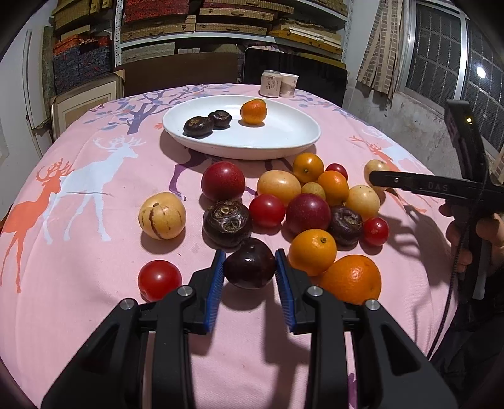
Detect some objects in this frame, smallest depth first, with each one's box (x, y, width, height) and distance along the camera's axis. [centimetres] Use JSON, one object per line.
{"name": "red cherry tomato", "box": [138, 260, 44, 42], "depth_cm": 10.2}
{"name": "yellow striped pepino melon", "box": [138, 192, 48, 48], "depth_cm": 12.9}
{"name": "red cherry tomato", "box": [363, 217, 26, 29], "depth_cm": 15.2}
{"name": "red cherry tomato", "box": [249, 194, 36, 34], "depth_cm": 15.8}
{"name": "red cherry tomato", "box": [201, 161, 45, 41], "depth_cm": 16.5}
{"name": "red cherry tomato", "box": [326, 163, 22, 18], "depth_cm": 21.7}
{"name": "white oval plate", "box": [163, 95, 158, 65], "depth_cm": 32.6}
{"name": "white can", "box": [259, 70, 23, 28], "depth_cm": 50.7}
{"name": "paper cup", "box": [280, 73, 19, 25], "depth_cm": 53.7}

